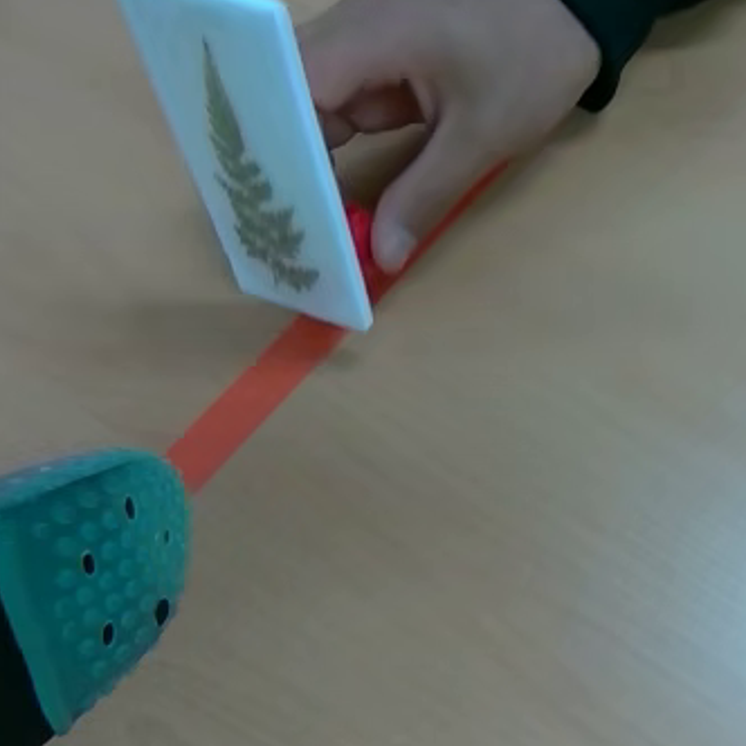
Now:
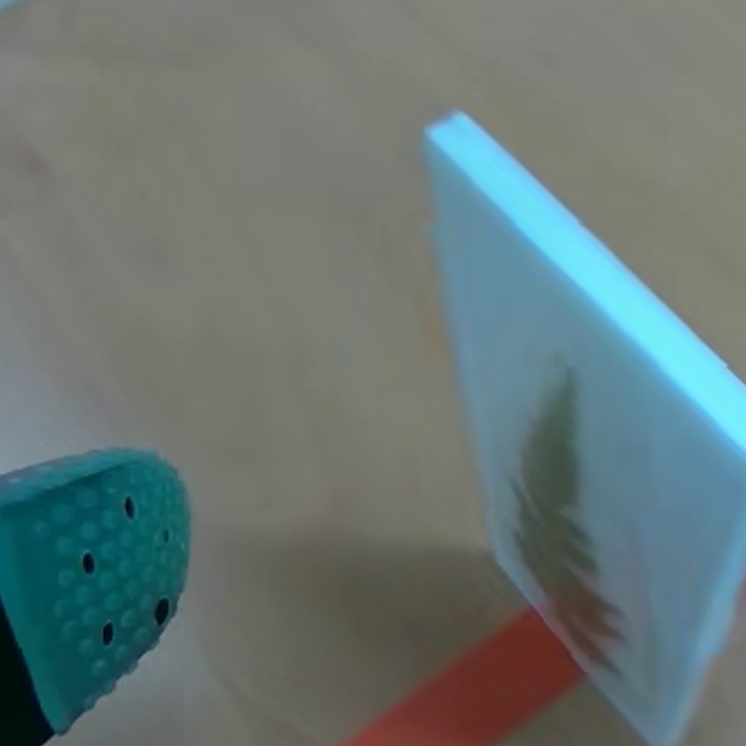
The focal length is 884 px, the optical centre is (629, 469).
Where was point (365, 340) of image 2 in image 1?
[125, 224]
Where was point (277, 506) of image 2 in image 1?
[101, 328]
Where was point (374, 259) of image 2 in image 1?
[114, 175]
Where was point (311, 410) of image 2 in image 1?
[103, 271]
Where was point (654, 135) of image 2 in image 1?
hidden
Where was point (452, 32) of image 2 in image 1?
[118, 13]
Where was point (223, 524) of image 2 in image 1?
[69, 346]
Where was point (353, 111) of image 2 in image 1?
[62, 81]
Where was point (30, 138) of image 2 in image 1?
out of view
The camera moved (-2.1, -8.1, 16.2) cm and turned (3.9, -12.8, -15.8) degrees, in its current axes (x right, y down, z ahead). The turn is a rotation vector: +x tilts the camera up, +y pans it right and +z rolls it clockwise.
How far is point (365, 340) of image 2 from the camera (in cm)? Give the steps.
In image 1: (125, 224)
Lens distortion: too large to triangulate
Depth ≈ 23.1 cm
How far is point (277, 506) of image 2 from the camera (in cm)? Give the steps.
In image 1: (101, 328)
Lens distortion: too large to triangulate
Depth ≈ 20.8 cm
